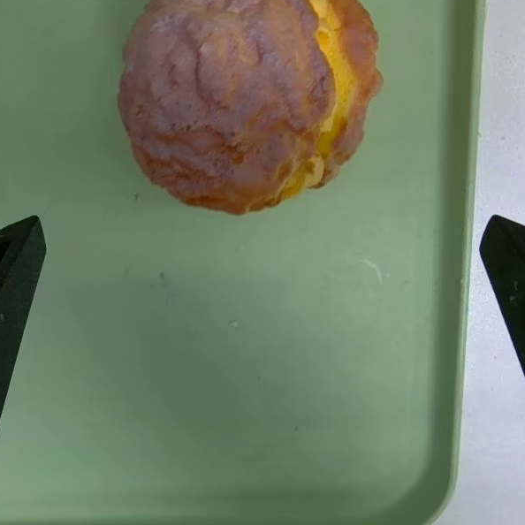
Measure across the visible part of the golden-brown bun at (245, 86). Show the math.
Real size ≈ 7.3 cm
Edges: (120, 86), (379, 86)
Size in pixels = 379 - 120 = 259 px
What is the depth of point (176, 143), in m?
0.149
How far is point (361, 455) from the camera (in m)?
0.229
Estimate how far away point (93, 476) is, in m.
0.239
